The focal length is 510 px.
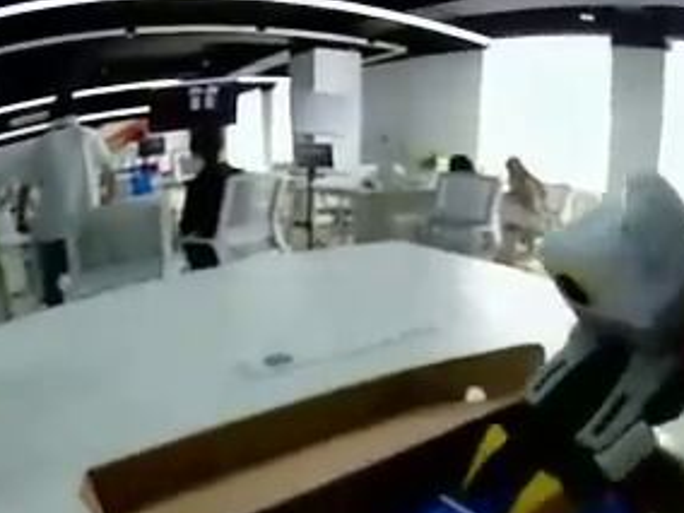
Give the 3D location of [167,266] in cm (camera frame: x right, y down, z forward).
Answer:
(-73.7, 0.7, 210.6)

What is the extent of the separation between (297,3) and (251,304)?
420.3cm

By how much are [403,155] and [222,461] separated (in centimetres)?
597.9

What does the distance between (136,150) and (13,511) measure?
6553 millimetres

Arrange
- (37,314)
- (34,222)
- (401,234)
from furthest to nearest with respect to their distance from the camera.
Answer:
(401,234), (34,222), (37,314)

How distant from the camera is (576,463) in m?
0.22

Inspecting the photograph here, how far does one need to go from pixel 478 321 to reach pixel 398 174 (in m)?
3.37

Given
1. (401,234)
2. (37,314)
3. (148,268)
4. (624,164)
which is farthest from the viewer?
(624,164)

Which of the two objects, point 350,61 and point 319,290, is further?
point 350,61

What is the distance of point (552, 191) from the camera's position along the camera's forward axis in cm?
425.4

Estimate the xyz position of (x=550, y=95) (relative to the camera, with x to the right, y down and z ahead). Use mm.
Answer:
(1972, -1759, 4666)

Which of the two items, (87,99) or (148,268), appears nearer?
(148,268)

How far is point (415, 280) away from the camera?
3.280 ft

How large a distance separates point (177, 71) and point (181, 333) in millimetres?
6346

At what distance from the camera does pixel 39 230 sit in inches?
94.69

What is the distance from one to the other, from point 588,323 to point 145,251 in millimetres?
2038

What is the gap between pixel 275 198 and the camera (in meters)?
2.76

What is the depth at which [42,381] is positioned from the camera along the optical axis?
0.59m

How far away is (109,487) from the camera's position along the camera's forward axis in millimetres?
304

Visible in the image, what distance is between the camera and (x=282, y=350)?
64.9cm

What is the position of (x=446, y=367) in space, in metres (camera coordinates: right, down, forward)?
(0.092, 0.095, 0.431)

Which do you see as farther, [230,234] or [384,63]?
[384,63]

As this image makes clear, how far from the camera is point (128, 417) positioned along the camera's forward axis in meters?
0.48
